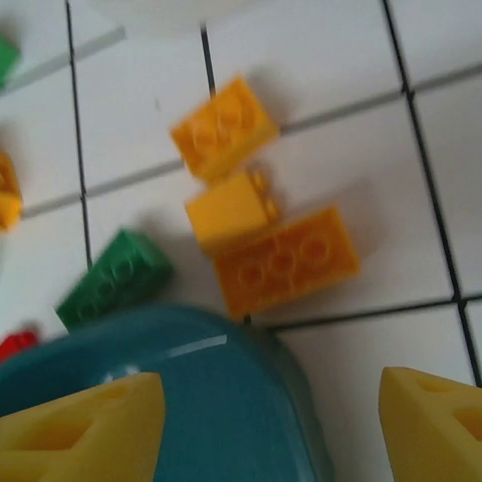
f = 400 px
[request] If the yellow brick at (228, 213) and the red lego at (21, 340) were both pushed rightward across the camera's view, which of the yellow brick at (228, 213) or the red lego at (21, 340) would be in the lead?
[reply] the yellow brick
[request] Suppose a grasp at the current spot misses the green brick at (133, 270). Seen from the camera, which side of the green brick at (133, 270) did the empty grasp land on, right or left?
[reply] right
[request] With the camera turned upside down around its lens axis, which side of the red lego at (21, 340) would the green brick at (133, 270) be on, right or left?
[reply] left
